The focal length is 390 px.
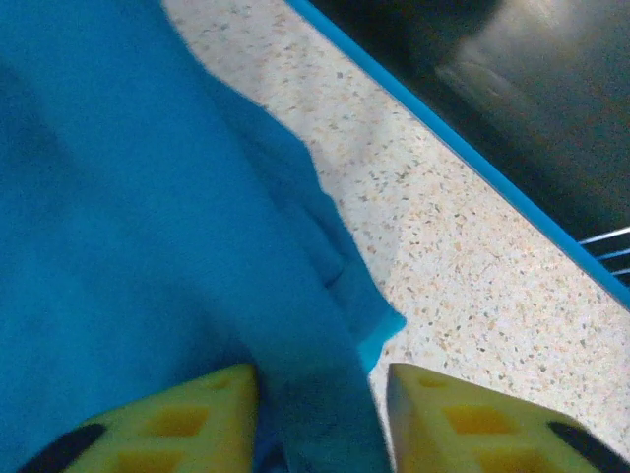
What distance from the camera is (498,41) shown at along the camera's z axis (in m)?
0.18

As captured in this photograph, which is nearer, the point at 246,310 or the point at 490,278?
the point at 246,310

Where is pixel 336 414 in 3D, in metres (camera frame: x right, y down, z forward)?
(0.005, 0.041, 0.090)

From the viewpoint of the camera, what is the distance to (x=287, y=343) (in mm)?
91

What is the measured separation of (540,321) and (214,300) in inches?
7.18

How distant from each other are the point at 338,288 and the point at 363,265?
2.2cm

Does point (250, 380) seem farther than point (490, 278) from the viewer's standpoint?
No

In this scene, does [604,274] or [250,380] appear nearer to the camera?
[250,380]

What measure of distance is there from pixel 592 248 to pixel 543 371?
0.357 ft

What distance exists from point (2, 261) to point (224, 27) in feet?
0.41

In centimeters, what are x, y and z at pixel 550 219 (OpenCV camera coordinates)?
(15.0, -1.4, 24.5)

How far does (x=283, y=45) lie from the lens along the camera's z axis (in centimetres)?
17.5

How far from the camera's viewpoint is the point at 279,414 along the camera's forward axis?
0.296 ft

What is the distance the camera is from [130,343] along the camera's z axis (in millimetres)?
99

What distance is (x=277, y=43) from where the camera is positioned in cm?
17.4

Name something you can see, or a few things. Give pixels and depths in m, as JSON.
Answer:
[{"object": "blue fabric", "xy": [118, 197], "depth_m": 0.097}]

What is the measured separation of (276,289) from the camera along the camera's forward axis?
94mm

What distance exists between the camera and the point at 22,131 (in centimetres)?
10.1
